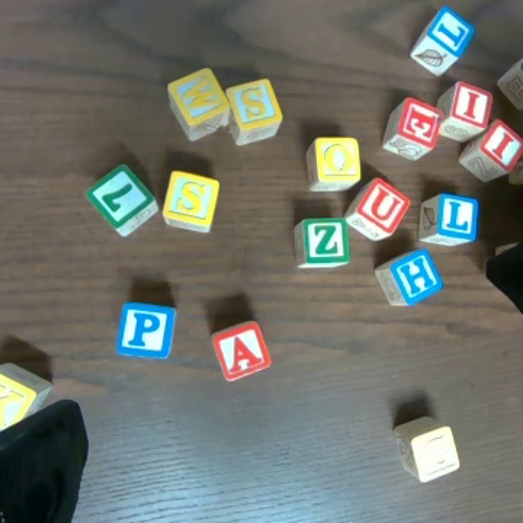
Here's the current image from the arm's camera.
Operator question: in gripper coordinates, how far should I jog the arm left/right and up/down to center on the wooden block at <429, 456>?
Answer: 0.080 m right, then 0.180 m down
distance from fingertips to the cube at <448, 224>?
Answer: 0.261 m
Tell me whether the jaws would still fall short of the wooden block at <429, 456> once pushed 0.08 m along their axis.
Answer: yep
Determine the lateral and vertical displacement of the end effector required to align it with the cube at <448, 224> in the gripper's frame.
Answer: 0.097 m right, then 0.049 m down
